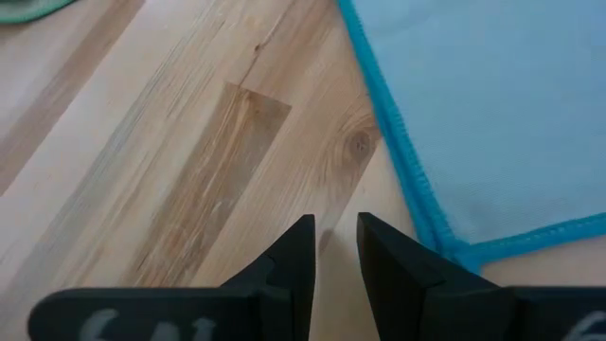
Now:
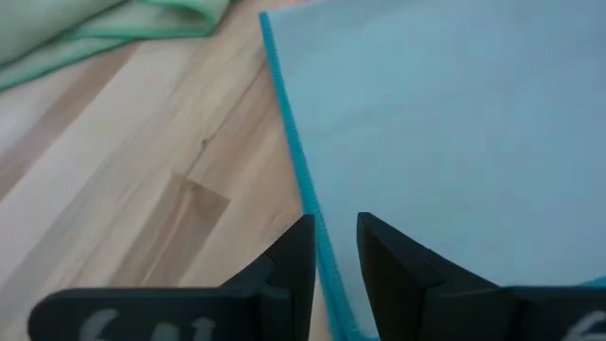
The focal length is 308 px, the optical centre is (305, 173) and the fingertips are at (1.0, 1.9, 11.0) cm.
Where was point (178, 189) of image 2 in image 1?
[233, 99]
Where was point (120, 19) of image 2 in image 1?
out of view
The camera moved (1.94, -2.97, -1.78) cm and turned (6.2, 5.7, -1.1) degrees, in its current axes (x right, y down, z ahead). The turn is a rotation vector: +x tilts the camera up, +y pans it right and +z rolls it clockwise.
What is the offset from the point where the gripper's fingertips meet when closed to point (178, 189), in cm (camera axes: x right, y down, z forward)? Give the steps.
Same point in image 1: (233, 99)
Lens distortion: small
With the camera's turn undone = (233, 99) rotated by (-6.2, -5.7, 1.1) degrees = (203, 130)
Disparity in y = 130 - 189 = -59 px
Pixels from centre = 130 - 173 = -43 px
Depth = (focal length * move down - pixels from centre * move ahead) / disparity = (308 * (-2.97) - (-43) * (-1.78)) / (-59) = (-914.76 - 76.54) / (-59) = -991.3 / (-59) = 16.8 cm
Right of the camera = (x - centre x) * depth / focal length = (178 - 305) * 16.8 / 308 = -6.9 cm
Down from the camera = (y - centre y) * depth / focal length = (189 - 173) * 16.8 / 308 = 0.9 cm
Offset = (right, down, depth) - fingertips = (-6.9, 0.9, 16.8) - (1.0, 1.9, 11.0) = (-7.9, -1.0, 5.8) cm
Between the fingers? no
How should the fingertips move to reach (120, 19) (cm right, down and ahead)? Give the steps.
Same point in image 1: out of view, so can't triangulate
Estimated depth: about 22.2 cm
Right of the camera: about -13.5 cm
Down from the camera: about -11.3 cm
Offset = (right, down, depth) - fingertips = (-13.5, -11.3, 22.2) - (1.0, 1.9, 11.0) = (-14.5, -13.2, 11.2) cm
Between the fingers? no
